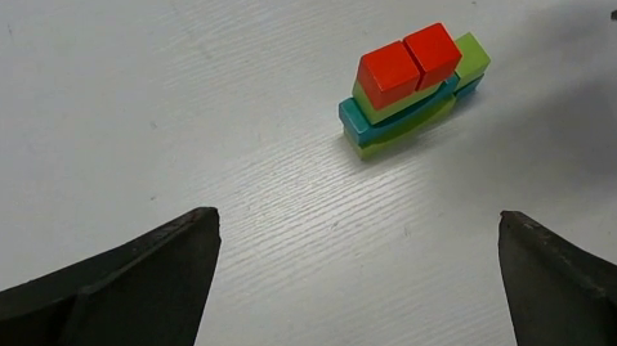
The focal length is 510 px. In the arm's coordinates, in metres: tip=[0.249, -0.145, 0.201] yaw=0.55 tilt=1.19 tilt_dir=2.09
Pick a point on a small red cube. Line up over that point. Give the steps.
Small red cube: pixel (437, 55)
Where the gripper would land: (340, 277)
Gap right in the image ~ 0.048 m
Gap up in the image ~ 0.113 m
Image right, in the arm's axes = (cos(yaw), sin(yaw)) = (cos(0.55), sin(0.55)) = (0.853, 0.523)
Image up, in the arm's axes = (-sin(yaw), cos(yaw)) = (-0.523, 0.853)
Move = gap right * image right + gap up * image up = 0.048 * (0.853, 0.523) + 0.113 * (-0.523, 0.853) = (-0.018, 0.121) m
Goal = tip + move = (0.249, -0.145) + (-0.018, 0.121) = (0.231, -0.024) m
Length of the move = sqrt((-0.018)**2 + 0.121**2) = 0.122 m
Lined up before the move (within 0.02 m)? 0.122 >= 0.02, so no
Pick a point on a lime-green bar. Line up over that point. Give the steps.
Lime-green bar: pixel (474, 63)
Where the gripper would land: (340, 277)
Gap right in the image ~ 0.082 m
Gap up in the image ~ 0.132 m
Image right, in the arm's axes = (cos(yaw), sin(yaw)) = (cos(0.55), sin(0.55)) = (0.853, 0.523)
Image up, in the arm's axes = (-sin(yaw), cos(yaw)) = (-0.523, 0.853)
Move = gap right * image right + gap up * image up = 0.082 * (0.853, 0.523) + 0.132 * (-0.523, 0.853) = (0.001, 0.155) m
Goal = tip + move = (0.249, -0.145) + (0.001, 0.155) = (0.250, 0.010) m
Length of the move = sqrt(0.001**2 + 0.155**2) = 0.155 m
Lined up before the move (within 0.02 m)? 0.155 >= 0.02, so no
